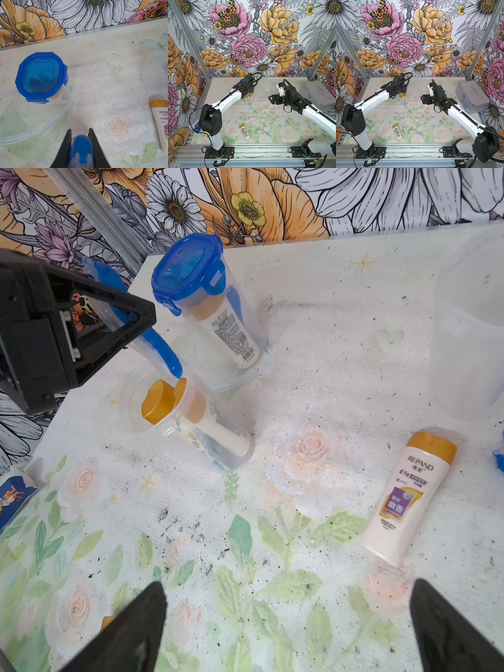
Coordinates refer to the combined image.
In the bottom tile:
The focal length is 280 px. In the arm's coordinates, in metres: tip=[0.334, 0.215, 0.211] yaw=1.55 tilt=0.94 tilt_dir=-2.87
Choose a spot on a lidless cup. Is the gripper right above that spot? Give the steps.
Lidless cup: at (232, 454)
Spot straight below the gripper: (365, 576)
Offset right in the picture ≈ -0.141 m
Offset up in the picture ≈ 0.123 m
Picture right, in the arm's axes = (cos(yaw), sin(yaw)) = (cos(1.55), sin(1.55)) = (0.021, 1.000)
Picture up, in the arm's axes = (-sin(yaw), cos(yaw)) = (-1.000, 0.021)
Move = offset right × picture right + offset up × picture up = -0.141 × (0.021, 1.000) + 0.123 × (-1.000, 0.021) = (-0.126, -0.138) m
Goal = tip + move = (0.334, 0.215) + (-0.126, -0.138) = (0.208, 0.077) m
Distance to move = √((-0.126)² + (-0.138)²) = 0.187 m
Lined up (within 0.02 m)? 0.187 ≥ 0.02, so no
